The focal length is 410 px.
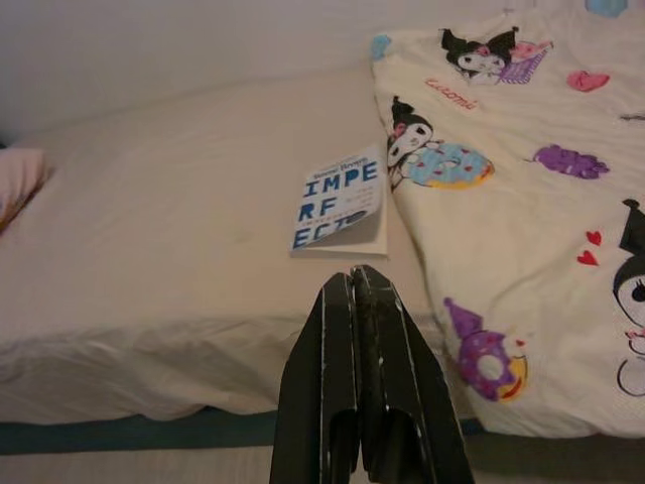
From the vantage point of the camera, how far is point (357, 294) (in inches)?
3.53

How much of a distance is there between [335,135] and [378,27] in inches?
16.60

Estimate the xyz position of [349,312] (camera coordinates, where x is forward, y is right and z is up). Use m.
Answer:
(0.085, 0.005, -0.014)

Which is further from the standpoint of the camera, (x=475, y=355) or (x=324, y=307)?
(x=475, y=355)

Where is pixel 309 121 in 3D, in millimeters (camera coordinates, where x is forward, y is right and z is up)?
(902, -33, 269)

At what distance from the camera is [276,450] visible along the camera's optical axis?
63 mm

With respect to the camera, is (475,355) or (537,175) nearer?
(475,355)

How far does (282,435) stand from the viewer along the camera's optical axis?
0.212 feet

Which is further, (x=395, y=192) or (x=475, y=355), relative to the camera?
(x=395, y=192)

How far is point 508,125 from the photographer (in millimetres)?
751

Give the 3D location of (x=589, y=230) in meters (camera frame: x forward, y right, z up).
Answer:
(0.521, 0.337, 0.017)

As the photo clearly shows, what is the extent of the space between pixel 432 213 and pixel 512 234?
0.108 metres

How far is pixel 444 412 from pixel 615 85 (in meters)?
0.958

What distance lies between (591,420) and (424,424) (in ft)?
1.583

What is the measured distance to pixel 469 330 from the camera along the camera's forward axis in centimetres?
48.1

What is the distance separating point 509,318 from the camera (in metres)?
0.472

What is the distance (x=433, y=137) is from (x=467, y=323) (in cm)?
35.5

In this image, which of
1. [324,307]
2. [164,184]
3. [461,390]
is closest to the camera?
[324,307]

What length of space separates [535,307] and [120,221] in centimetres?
71.2

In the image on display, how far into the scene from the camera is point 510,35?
986 millimetres

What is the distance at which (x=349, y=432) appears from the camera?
0.068 meters

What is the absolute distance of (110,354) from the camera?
596 mm

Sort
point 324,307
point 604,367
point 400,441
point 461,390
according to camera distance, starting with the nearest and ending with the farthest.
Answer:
point 400,441 → point 324,307 → point 604,367 → point 461,390
